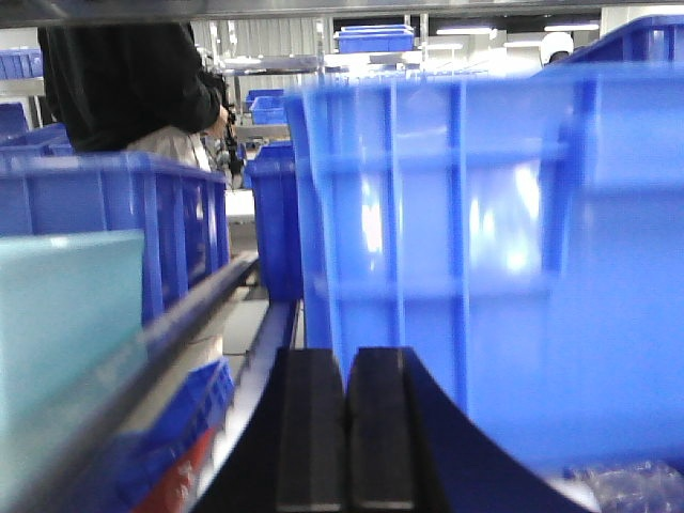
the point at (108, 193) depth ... 49.1 cm.
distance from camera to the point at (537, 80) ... 21.6 cm.
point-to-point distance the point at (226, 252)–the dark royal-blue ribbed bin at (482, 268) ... 67.1 cm.
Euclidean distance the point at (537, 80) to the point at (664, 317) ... 12.6 cm.
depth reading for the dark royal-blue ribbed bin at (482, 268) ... 23.3 cm.
